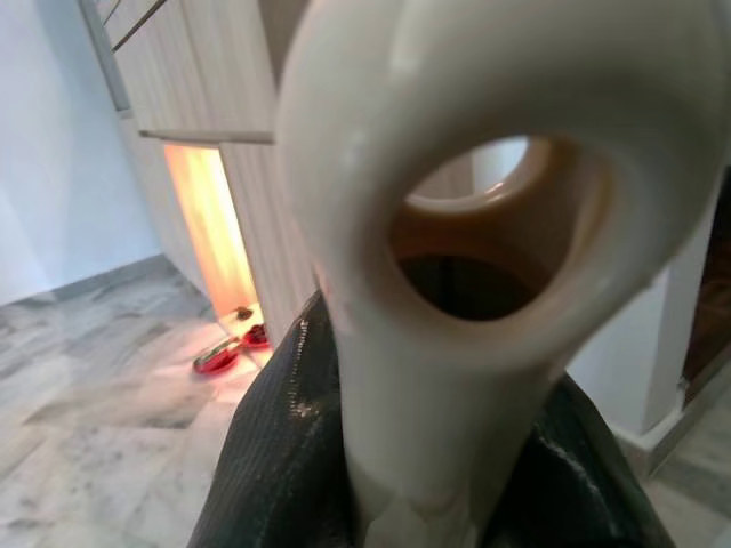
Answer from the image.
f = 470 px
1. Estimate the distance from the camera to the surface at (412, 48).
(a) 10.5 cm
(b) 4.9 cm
b
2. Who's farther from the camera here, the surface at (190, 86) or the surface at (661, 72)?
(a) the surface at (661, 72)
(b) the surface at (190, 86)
b
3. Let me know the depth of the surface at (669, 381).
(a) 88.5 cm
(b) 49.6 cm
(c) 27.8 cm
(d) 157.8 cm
a
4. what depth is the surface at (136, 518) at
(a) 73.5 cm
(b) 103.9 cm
b
